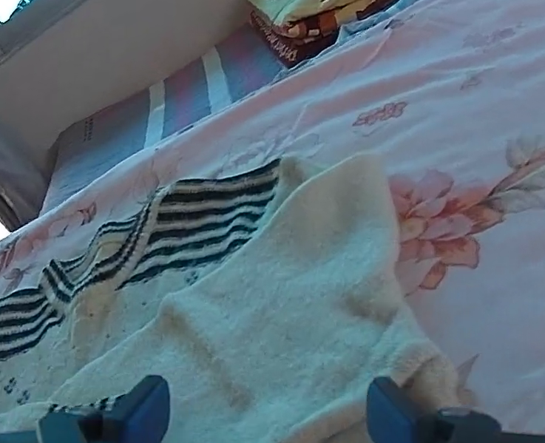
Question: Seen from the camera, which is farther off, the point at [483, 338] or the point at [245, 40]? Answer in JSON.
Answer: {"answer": "point at [245, 40]"}

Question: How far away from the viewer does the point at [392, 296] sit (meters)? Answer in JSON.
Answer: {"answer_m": 0.24}

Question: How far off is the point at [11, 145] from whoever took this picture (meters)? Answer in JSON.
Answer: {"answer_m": 1.81}

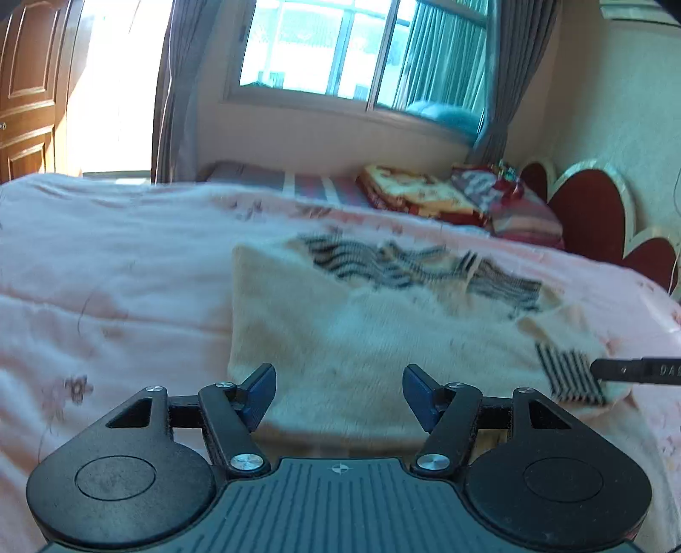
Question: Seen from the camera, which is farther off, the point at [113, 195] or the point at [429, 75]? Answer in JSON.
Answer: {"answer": "point at [429, 75]"}

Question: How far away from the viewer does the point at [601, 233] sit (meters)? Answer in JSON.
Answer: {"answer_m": 1.23}

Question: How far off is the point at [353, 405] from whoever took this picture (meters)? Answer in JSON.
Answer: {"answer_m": 0.18}

